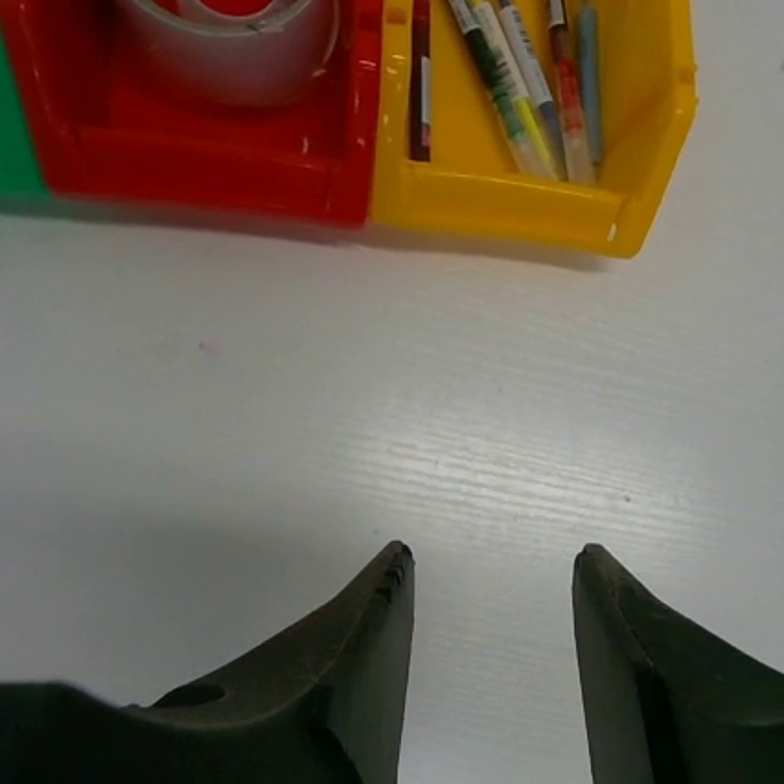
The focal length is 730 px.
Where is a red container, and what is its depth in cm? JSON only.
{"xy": [115, 138], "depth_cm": 25.6}
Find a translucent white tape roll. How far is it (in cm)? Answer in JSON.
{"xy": [258, 59], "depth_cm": 26.7}
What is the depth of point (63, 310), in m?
0.293
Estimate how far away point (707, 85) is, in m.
0.363
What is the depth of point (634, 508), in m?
0.336
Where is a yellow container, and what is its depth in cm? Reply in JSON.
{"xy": [470, 192], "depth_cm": 28.7}
